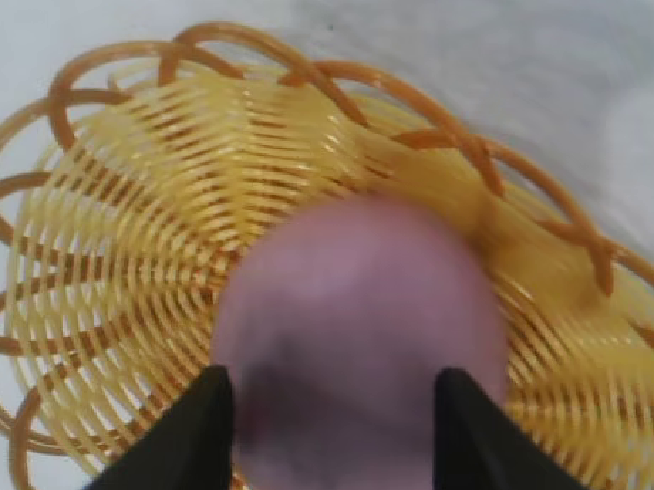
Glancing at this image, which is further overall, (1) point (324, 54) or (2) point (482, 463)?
(1) point (324, 54)

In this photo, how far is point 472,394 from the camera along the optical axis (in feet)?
0.36

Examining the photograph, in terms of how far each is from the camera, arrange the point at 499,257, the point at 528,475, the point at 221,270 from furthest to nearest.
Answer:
1. the point at 221,270
2. the point at 499,257
3. the point at 528,475

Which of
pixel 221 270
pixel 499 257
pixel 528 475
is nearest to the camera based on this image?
pixel 528 475

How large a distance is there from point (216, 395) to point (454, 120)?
99 mm

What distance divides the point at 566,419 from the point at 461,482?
0.241ft

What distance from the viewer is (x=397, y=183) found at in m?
0.17

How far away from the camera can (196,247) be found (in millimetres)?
193

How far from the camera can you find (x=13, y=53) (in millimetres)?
208

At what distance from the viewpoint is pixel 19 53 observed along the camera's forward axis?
0.681 ft

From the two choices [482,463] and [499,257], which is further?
[499,257]

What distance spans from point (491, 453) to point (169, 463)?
0.131 ft

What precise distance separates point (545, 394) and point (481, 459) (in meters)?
0.08

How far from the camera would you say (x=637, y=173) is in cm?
17.5

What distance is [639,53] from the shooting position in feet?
0.56

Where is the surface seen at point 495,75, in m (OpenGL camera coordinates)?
(0.042, 0.042, -0.179)

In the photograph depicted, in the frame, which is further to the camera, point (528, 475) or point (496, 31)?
point (496, 31)

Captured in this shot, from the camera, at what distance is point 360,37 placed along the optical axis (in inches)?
7.28

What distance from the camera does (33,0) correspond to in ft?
0.67

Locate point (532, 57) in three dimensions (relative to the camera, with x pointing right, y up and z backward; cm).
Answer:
(5.0, 4.6, -17.6)

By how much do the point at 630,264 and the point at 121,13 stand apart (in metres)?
0.15

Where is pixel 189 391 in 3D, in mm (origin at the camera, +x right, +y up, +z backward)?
(-21, -22, -110)
